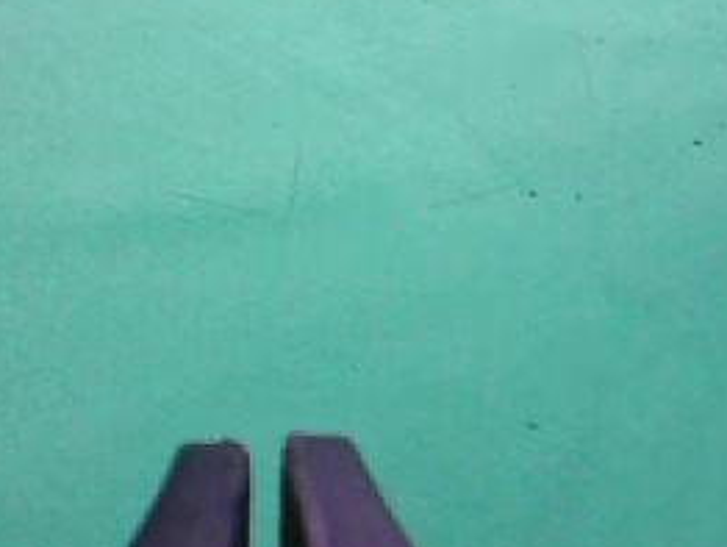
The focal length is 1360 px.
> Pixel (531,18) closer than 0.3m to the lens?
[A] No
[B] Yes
A
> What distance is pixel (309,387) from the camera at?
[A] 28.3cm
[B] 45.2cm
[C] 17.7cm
A
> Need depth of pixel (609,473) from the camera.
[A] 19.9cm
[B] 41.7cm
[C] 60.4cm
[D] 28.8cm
D
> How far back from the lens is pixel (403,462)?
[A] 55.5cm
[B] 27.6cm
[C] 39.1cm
B
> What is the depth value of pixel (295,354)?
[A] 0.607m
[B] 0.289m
B
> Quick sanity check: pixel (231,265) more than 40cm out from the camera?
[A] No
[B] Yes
A
